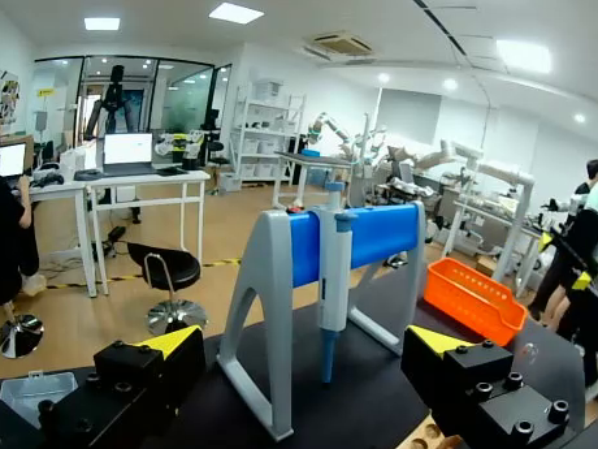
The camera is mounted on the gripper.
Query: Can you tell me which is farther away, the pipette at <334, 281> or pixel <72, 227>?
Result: That's pixel <72, 227>.
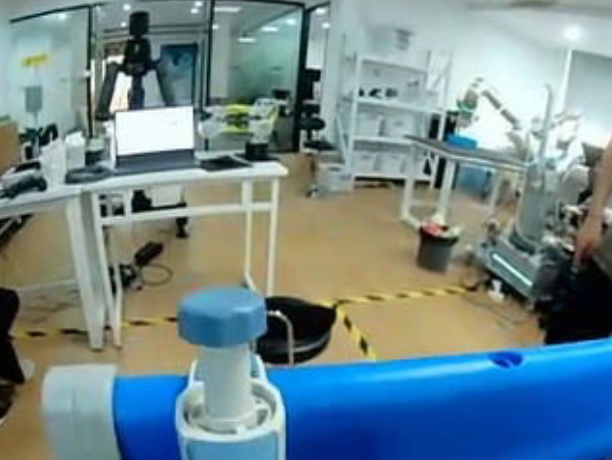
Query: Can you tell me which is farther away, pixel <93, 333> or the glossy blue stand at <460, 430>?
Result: That's pixel <93, 333>.
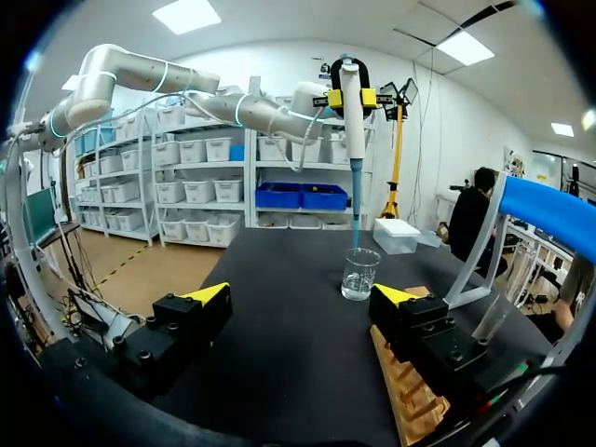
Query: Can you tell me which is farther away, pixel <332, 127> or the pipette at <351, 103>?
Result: That's pixel <332, 127>.
